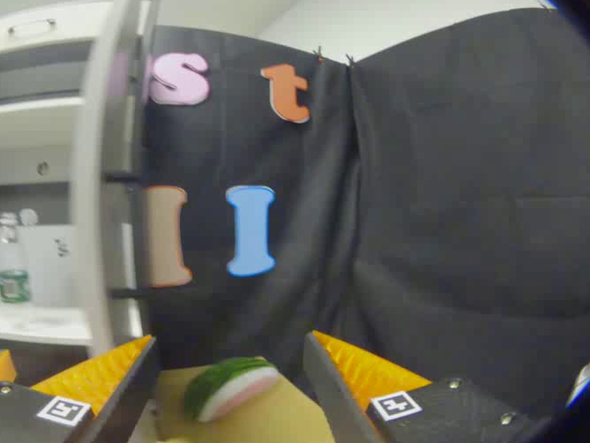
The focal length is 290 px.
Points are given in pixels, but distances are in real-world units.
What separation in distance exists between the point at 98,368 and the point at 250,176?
807 mm

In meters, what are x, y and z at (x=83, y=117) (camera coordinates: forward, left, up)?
(0.149, 0.148, 0.088)

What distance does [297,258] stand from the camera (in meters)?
0.96

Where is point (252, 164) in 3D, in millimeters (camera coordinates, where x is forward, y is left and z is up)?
(862, 128, 202)

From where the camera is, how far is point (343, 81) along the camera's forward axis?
1.05 m

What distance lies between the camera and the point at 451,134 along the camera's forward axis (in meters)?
0.76

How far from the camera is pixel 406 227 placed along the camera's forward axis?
907mm

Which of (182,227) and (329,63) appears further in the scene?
(329,63)

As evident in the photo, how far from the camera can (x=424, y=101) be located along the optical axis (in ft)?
2.67

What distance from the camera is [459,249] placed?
0.76 meters

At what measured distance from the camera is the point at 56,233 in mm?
499

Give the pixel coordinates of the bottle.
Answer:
(11, 261)

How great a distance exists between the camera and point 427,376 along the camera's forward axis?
2.532 ft

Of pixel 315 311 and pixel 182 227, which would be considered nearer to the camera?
pixel 182 227

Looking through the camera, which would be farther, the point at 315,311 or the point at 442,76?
the point at 315,311

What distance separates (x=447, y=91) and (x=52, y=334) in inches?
48.44

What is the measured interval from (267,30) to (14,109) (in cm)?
229.0

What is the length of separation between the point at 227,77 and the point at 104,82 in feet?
2.56
